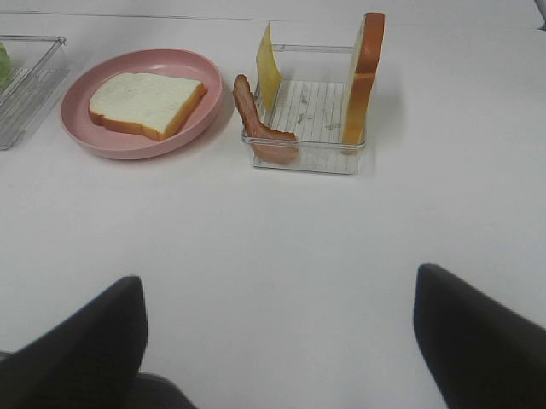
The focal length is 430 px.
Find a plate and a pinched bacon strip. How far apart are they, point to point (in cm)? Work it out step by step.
Plate: at (103, 142), depth: about 52.3 cm
Pinched bacon strip: at (283, 155), depth: about 46.6 cm
Gap across the image: about 21.9 cm
Depth gap = 52.3 - 46.6 = 5.7 cm
Total distance = sqrt(gap across the image^2 + depth gap^2) = sqrt(21.9^2 + 5.7^2) = 22.6 cm
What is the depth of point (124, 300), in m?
0.104
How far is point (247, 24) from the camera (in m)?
0.701
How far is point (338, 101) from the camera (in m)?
0.560
